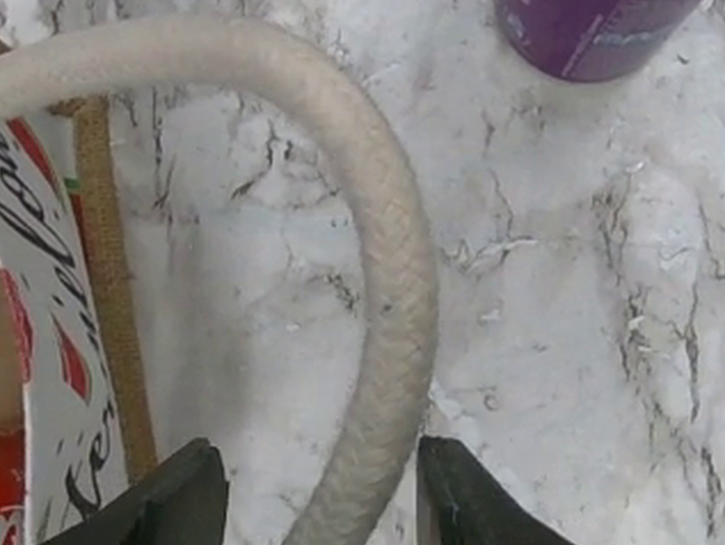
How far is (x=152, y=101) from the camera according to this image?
33.1 centimetres

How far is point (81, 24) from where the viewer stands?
335mm

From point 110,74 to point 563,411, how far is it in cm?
21.7

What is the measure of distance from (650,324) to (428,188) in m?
0.09

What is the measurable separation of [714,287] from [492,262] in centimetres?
7.9

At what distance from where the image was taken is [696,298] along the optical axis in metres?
0.32

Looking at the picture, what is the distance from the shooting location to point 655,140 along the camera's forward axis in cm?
32.3

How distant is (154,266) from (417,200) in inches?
8.72

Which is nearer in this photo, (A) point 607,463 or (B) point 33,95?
(B) point 33,95

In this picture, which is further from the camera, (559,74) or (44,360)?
(559,74)

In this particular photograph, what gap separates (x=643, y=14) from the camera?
26.1 cm

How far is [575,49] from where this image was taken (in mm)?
291

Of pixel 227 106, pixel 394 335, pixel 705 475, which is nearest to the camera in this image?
pixel 394 335

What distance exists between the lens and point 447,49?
0.33 m

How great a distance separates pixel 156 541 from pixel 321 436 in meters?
0.22

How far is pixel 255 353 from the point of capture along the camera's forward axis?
31.8 cm

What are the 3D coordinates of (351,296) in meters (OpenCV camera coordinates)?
(-0.004, 0.009, 0.320)

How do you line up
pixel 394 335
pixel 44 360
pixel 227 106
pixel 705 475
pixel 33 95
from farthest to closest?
1. pixel 227 106
2. pixel 705 475
3. pixel 44 360
4. pixel 33 95
5. pixel 394 335

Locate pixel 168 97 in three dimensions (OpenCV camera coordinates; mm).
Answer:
(-70, -63, 331)

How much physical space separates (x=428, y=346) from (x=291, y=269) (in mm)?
205

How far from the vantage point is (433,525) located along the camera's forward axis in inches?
4.59

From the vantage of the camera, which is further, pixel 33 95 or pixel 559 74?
pixel 559 74

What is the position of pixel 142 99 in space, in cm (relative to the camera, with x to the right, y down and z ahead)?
(-8.0, -6.2, 33.1)
